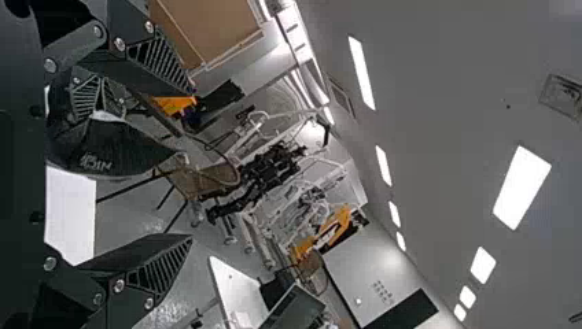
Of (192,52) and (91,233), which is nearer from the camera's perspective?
(91,233)

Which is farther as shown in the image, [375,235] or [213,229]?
[375,235]

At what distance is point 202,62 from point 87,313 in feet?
13.035

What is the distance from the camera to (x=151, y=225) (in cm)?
231.3

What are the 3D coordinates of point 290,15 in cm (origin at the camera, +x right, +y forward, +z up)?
(-8.0, 439.4, 218.5)

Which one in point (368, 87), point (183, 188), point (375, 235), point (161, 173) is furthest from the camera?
point (375, 235)

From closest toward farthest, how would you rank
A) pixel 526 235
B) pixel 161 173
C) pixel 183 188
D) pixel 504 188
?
pixel 161 173, pixel 183 188, pixel 504 188, pixel 526 235

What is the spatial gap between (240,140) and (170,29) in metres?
1.480

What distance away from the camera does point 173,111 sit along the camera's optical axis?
1.556 metres

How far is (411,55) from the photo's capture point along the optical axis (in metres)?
3.055

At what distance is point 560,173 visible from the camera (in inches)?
86.95

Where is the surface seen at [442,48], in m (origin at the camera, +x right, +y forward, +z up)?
(1.280, 2.579, 0.999)

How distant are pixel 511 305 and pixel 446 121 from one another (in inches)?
127.04

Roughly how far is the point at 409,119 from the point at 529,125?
174.1 centimetres

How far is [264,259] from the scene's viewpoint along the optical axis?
172.60 inches

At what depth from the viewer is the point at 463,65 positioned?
2467 mm

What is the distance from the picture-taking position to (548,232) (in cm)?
273.0

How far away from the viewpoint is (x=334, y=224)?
6.256m

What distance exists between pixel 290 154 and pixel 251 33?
167.8 cm

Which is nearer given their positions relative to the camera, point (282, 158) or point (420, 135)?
point (282, 158)

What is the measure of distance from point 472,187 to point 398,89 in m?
1.446

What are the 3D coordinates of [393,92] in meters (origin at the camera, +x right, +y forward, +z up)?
(1.268, 3.869, 0.920)

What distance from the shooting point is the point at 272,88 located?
5030mm
